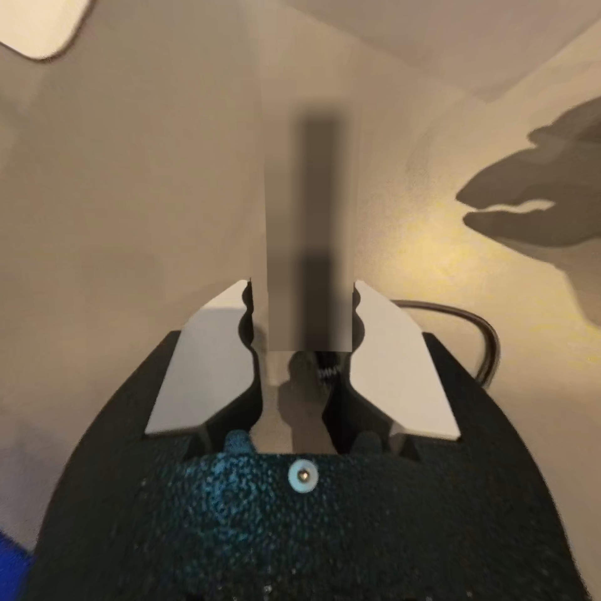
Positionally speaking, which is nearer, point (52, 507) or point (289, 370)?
point (52, 507)

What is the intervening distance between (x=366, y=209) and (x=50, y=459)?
0.911ft

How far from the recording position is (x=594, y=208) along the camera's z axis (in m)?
0.14

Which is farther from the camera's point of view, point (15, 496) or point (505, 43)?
point (15, 496)

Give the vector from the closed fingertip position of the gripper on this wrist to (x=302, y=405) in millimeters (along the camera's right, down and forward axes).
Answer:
(1, 75, 14)

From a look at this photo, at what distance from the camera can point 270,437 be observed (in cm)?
16.0

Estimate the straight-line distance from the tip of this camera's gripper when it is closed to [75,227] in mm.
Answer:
171

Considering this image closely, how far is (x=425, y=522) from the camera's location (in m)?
0.04

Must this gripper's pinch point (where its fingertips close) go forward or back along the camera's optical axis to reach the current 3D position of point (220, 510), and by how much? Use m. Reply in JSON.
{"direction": "back", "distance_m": 0.099}

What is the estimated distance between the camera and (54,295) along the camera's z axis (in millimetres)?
182

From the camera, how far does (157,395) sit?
0.07m

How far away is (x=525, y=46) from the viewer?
144 mm

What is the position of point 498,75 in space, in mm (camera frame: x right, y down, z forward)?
(114, -130, 145)

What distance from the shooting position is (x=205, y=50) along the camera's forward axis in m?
0.17

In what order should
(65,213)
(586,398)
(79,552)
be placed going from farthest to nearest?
(65,213)
(586,398)
(79,552)

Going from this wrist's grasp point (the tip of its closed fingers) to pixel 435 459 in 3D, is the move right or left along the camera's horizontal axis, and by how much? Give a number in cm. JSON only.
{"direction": "right", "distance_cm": 2.9}

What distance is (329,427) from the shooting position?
156 mm

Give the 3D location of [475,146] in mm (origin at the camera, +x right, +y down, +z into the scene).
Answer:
(102, -90, 147)

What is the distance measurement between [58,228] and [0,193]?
5.7cm

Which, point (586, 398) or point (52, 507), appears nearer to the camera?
point (52, 507)

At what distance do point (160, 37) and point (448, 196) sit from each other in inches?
8.63

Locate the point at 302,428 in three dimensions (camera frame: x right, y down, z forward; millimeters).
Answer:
(1, 80, 158)

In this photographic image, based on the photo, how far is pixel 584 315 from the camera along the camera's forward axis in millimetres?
138

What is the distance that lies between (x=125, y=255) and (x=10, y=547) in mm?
223

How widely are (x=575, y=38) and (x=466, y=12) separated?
0.06 metres

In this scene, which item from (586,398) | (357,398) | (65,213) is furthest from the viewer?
(65,213)

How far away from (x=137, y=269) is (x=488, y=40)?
25.8 cm
